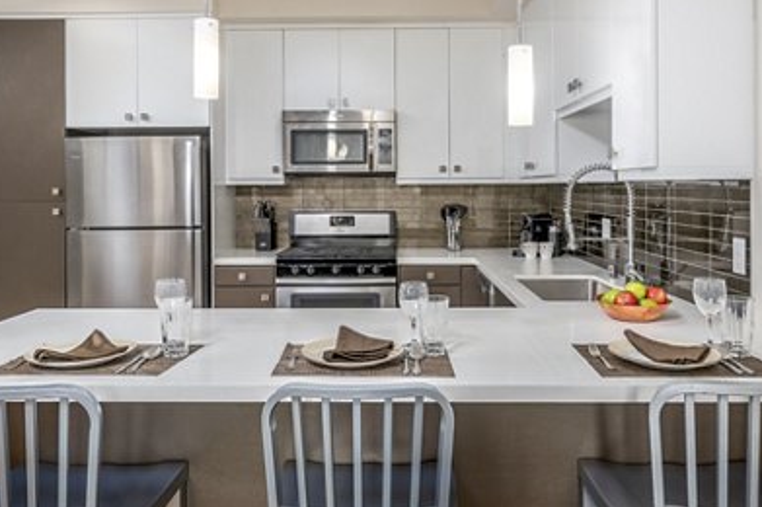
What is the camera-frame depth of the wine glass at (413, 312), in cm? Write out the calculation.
Edge pixels: (414, 281), (409, 343)
Physical size parallel to the image plane ≈ 16.3 cm
Size in pixels = √((414 − 409)² + (343 − 281)²) = 62 px
Focal length ≈ 700 px
Distance = focal length × physical size / size in pixels = 700 × 16.3 / 62 = 184.0 cm
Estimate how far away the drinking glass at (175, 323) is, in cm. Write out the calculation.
Edge pixels: (169, 277), (181, 357)
Physical size parallel to the image plane ≈ 21.2 cm
Size in pixels = √((181 − 169)² + (357 − 277)²) = 81 px
Distance = focal length × physical size / size in pixels = 700 × 21.2 / 81 = 183.2 cm
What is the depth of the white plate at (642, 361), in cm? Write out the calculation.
Edge pixels: (607, 350), (720, 362)
Physical size parallel to the image plane ≈ 26.9 cm
Size in pixels = √((720 − 607)² + (362 − 350)²) = 114 px
Distance = focal length × physical size / size in pixels = 700 × 26.9 / 114 = 165.2 cm
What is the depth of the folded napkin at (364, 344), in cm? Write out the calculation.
Edge pixels: (337, 331), (394, 349)
Physical size parallel to the image plane ≈ 14.7 cm
Size in pixels = √((394 − 337)² + (349 − 331)²) = 60 px
Distance = focal length × physical size / size in pixels = 700 × 14.7 / 60 = 171.5 cm
